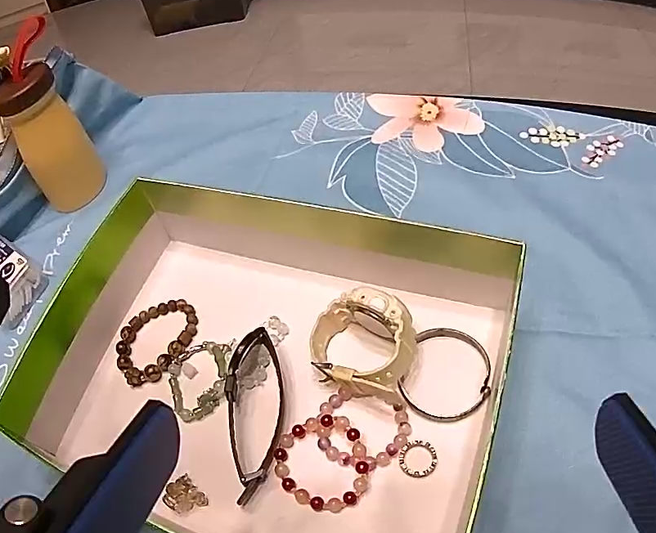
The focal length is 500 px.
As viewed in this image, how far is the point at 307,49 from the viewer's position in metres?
1.433

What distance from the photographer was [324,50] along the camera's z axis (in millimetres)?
1417

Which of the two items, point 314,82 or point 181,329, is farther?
point 314,82

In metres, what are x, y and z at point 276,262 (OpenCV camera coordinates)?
(-0.039, -0.003, 0.374)

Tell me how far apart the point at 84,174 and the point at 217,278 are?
196 millimetres

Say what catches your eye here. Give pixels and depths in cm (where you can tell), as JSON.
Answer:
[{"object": "brown bead bracelet", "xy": [155, 340]}, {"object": "brown lid", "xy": [25, 90], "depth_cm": 35.9}, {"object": "cream watch", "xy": [364, 336], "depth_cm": 33.0}, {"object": "metal bangle", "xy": [446, 373]}, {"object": "black watch", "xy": [256, 405], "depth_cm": 31.2}, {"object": "small ring", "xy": [420, 459]}]

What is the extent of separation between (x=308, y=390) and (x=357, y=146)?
23.1cm

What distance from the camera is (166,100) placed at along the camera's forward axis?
531 millimetres

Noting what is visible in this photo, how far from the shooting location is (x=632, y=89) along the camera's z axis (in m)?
1.162

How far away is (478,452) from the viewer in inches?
10.54

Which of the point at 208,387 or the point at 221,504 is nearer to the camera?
the point at 221,504

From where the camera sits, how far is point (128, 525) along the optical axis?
89 mm

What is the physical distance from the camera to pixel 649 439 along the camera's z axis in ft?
0.271

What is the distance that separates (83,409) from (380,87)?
1.153m

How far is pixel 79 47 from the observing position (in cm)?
178.4

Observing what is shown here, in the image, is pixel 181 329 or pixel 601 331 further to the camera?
pixel 181 329

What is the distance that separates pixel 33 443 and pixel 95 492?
27.0cm

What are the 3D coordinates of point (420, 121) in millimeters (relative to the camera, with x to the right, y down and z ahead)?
(86, -137, 456)
